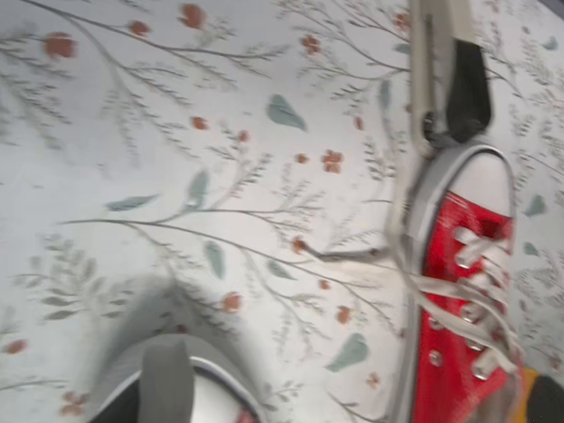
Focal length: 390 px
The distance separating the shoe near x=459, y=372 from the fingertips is 166mm.
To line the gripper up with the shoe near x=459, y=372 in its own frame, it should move 71mm right and 115mm down.
